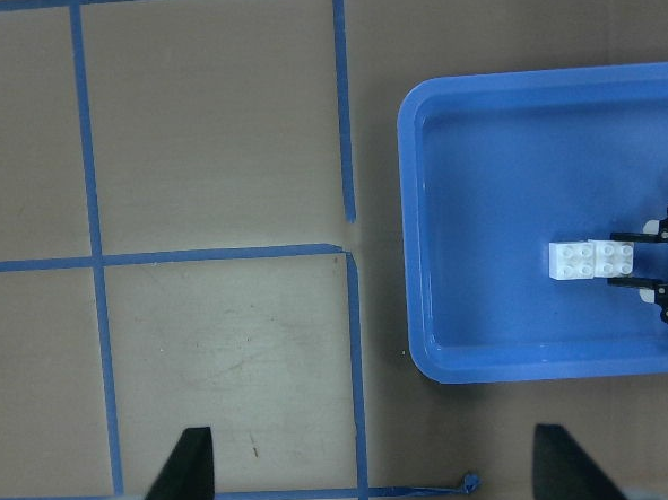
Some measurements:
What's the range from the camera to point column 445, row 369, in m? About 0.466 metres.
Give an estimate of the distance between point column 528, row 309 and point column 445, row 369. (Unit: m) Just about 0.098 metres.
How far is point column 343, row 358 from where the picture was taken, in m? I'd estimate 0.501 metres.
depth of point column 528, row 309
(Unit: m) Point column 528, row 309 sits about 0.488 metres away.
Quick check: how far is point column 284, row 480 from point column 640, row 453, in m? Just about 0.342 metres.
